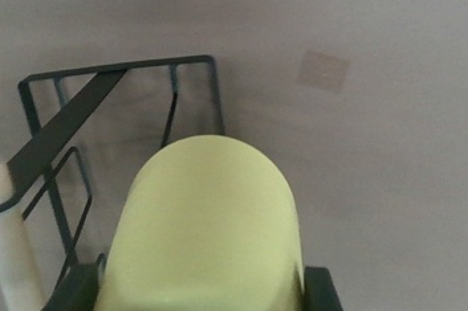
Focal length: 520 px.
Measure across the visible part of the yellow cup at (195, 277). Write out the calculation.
True size ≈ 5.7 cm
Endpoints: (105, 277), (301, 277)
Size in the image = 301 − 105 = 196 px
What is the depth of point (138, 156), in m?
0.363
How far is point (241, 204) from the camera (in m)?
0.167
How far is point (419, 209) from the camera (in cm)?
36.7
